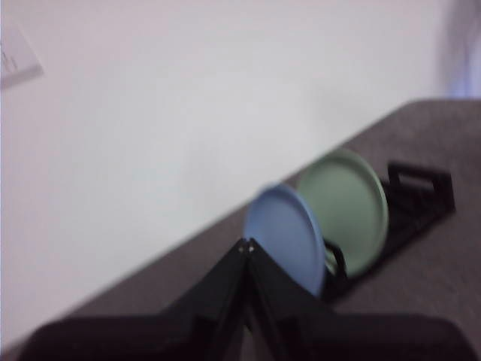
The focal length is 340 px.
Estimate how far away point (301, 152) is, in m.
0.951
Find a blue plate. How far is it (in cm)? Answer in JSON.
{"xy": [281, 222], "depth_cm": 52.8}
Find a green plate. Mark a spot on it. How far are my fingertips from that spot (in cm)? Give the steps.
Where the fingertips would meet: pixel (245, 250), depth ≈ 13.3 cm
Green plate: pixel (341, 188), depth ≈ 56.1 cm
Ahead = object depth - fingertip depth = 56.1 - 13.3 = 42.8 cm
Right of the fingertips ≈ 15.7 cm
Down from the fingertips ≈ -1.5 cm
Distance = sqrt(ahead^2 + right^2 + down^2) = sqrt(42.8^2 + 15.7^2 + (-1.5)^2) = 45.6 cm
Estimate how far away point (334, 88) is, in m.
0.960
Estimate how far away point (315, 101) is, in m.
0.937
